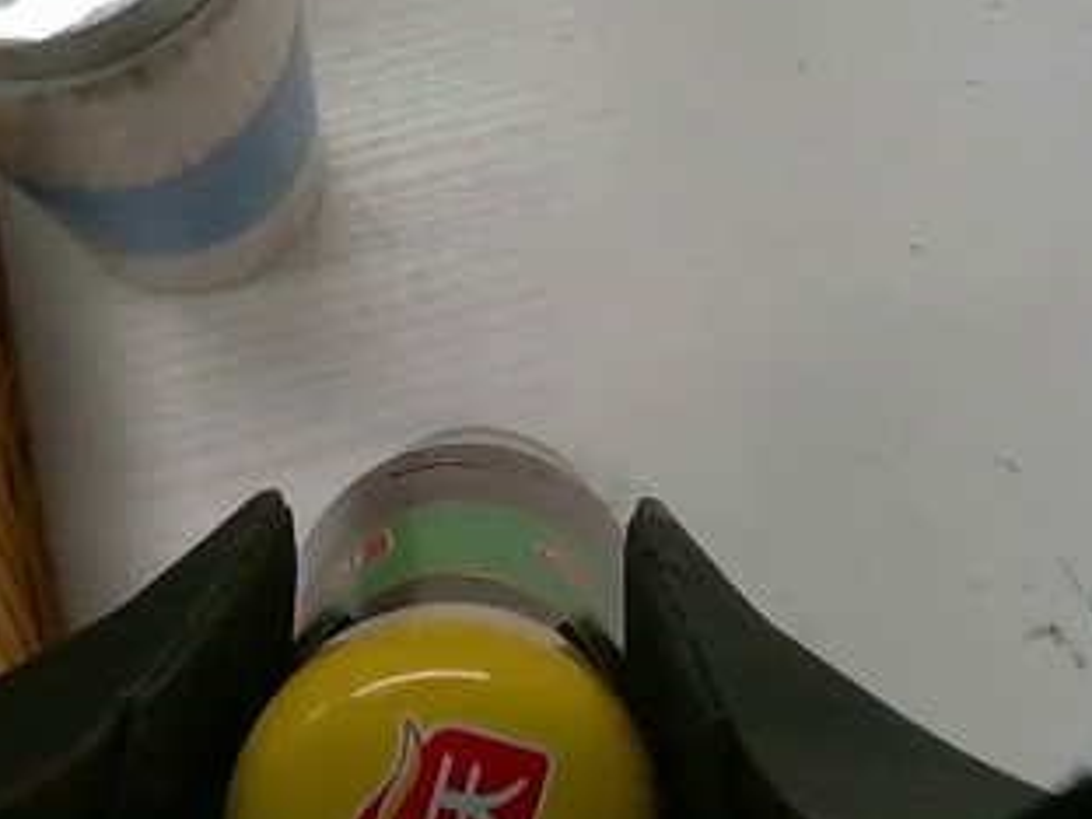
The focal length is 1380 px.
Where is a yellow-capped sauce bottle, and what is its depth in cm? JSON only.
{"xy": [442, 806], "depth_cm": 9.6}
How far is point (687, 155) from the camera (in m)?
0.306
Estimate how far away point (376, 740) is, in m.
0.096
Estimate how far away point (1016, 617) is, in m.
0.301
